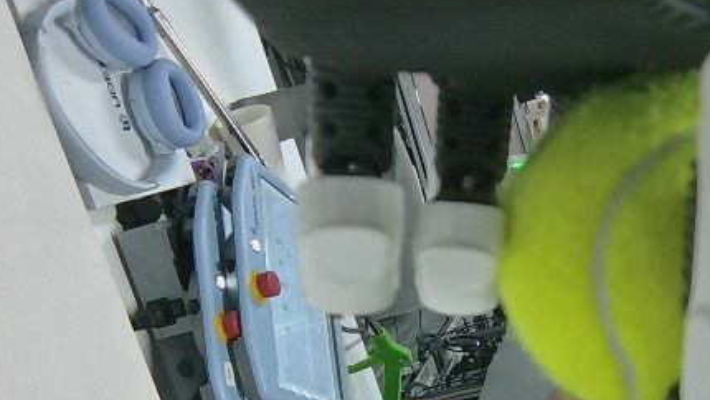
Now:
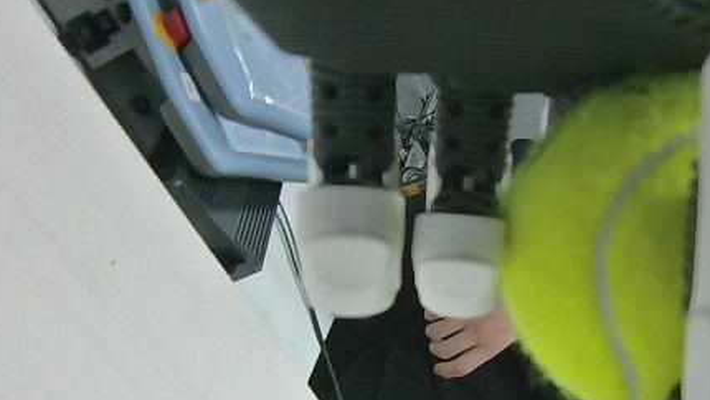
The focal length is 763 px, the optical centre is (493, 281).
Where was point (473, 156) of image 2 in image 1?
moved
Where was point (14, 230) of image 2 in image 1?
out of view
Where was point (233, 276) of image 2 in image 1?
out of view
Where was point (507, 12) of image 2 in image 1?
on the gripper
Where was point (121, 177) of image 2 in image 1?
out of view
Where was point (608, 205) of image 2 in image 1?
moved
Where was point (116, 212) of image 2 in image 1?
out of view
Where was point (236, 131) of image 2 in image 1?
out of view
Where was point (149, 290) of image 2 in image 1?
out of view
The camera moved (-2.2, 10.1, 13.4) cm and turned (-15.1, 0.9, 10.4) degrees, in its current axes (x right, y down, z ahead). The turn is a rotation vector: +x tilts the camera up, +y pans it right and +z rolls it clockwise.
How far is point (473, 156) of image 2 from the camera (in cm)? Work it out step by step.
In image 1: it moved, so can't triangulate
Depth ≈ 14.2 cm
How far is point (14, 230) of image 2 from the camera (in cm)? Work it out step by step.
In image 1: out of view, so can't triangulate
Depth ≈ 43.9 cm
